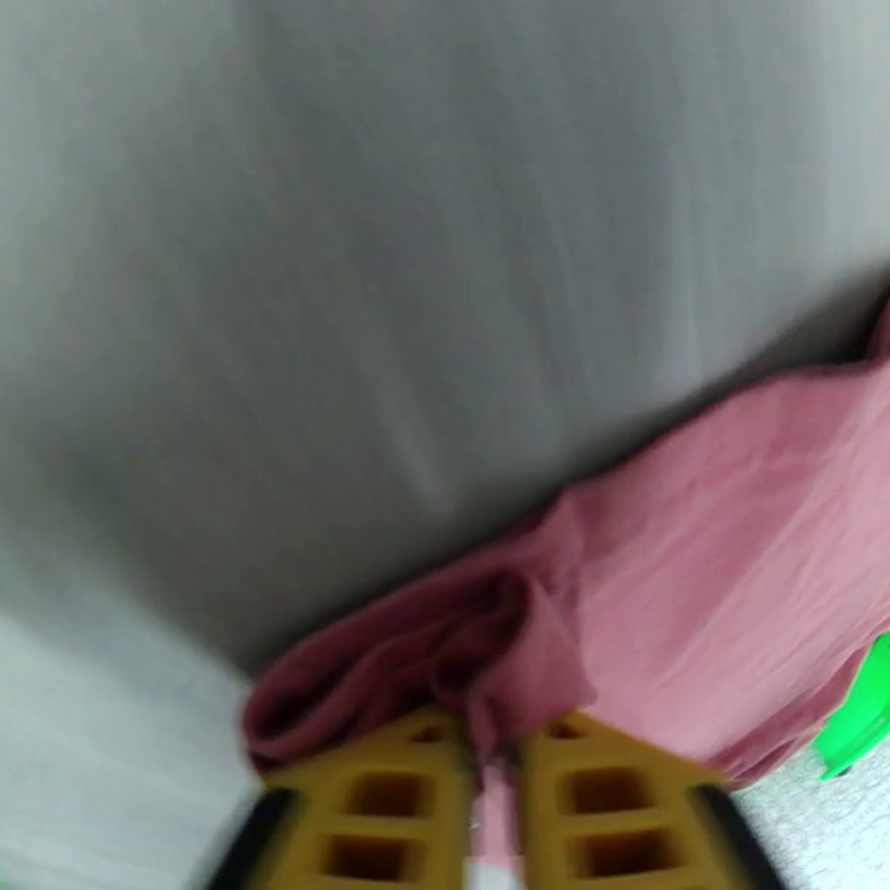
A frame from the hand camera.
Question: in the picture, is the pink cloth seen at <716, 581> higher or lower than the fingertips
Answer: In the picture, the pink cloth seen at <716, 581> appears higher than the fingertips.

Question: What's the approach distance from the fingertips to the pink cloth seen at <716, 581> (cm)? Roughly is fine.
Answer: Around 5 cm forward.

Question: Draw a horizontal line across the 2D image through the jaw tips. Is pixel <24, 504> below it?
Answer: No.

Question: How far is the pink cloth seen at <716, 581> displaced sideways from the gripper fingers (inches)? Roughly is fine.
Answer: Around 2 in right.

